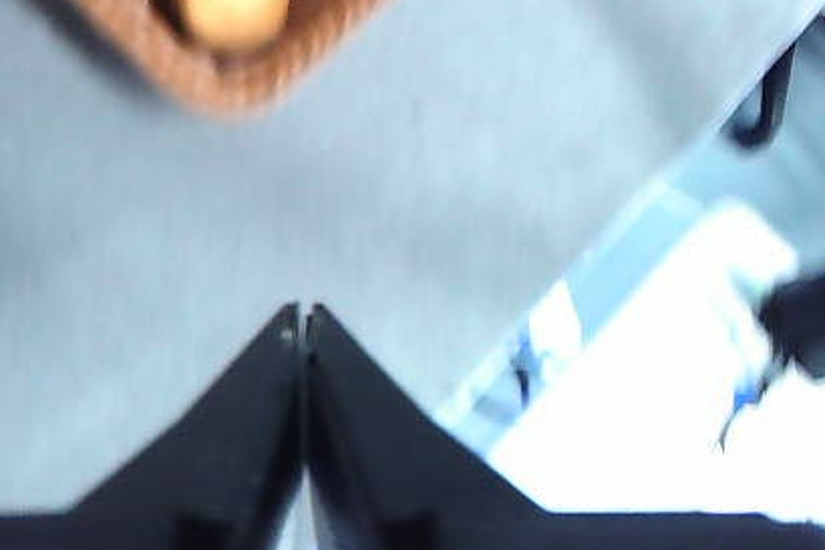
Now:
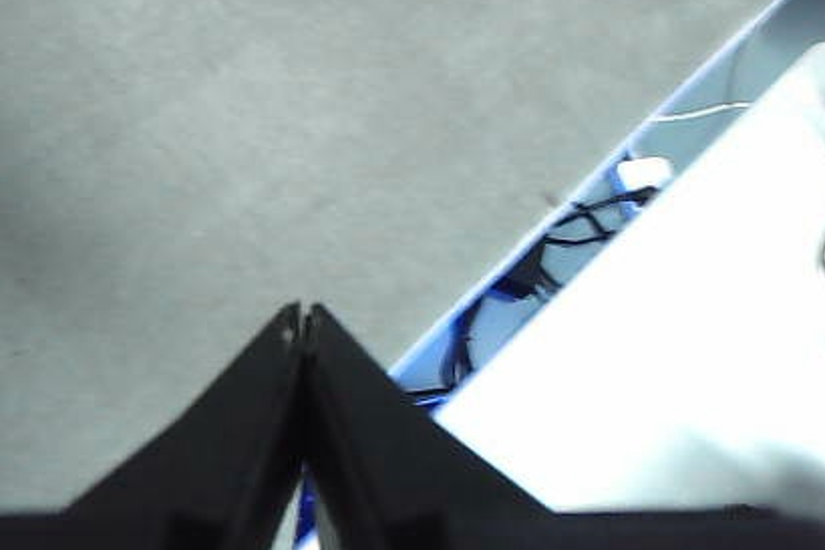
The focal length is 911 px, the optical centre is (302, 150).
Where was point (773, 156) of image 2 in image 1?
[674, 336]
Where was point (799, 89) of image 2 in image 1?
[700, 261]
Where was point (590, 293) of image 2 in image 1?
hidden
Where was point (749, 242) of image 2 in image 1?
[649, 435]
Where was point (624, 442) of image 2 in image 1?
out of view
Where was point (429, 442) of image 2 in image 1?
on the gripper
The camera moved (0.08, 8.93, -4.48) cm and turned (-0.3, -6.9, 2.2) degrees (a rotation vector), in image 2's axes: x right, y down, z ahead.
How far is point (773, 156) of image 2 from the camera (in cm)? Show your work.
Same point in image 1: (674, 336)
Lens distortion: small
Without the rotation = (674, 336) rotated by (0.3, 6.9, -2.2) degrees = (816, 325)
Shift in y = 325 - 156 = 169 px
Pixels from centre = 325 - 150 = 175 px
Depth = (focal length * move down - pixels from centre * move ahead) / shift = (911 * 8.93 - 175 * (-4.48)) / 169 = (8135.23 - (-784)) / 169 = 8919.23 / 169 = 52.8 cm
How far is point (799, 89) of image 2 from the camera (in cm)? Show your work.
Same point in image 1: (700, 261)
Lens distortion: small
Without the rotation = (700, 261) rotated by (0.3, 6.9, -2.2) degrees = (843, 245)
Shift in y = 245 - 89 = 156 px
Pixels from centre = 245 - 150 = 95 px
Depth = (focal length * move down - pixels from centre * move ahead) / shift = (911 * 8.93 - 95 * (-4.48)) / 156 = (8135.23 - (-425.6)) / 156 = 8560.83 / 156 = 54.9 cm
